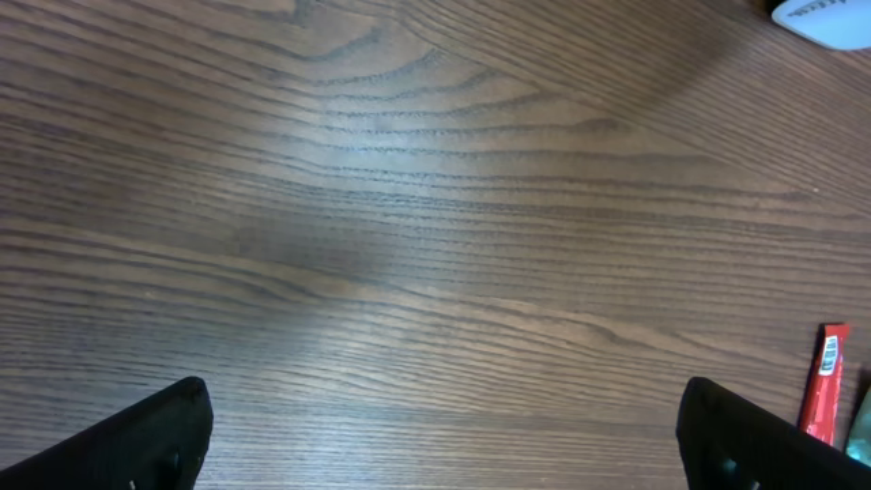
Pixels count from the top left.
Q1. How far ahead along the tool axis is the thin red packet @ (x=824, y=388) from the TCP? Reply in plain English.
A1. In the pointing direction, the distance still to close between the jaws and the thin red packet @ (x=824, y=388) is 21.2 centimetres.

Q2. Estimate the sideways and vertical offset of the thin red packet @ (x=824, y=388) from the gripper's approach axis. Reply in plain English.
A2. The sideways and vertical offset from the gripper's axis to the thin red packet @ (x=824, y=388) is 33.1 centimetres to the right and 20.2 centimetres down.

